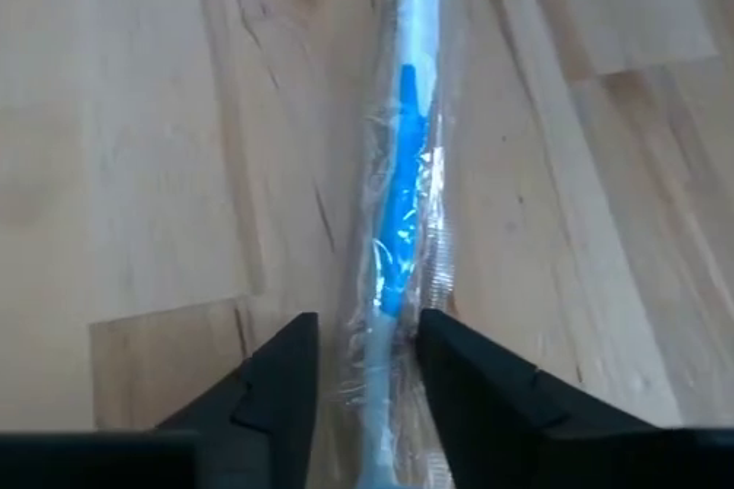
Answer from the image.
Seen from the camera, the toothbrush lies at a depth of 4.3 inches.
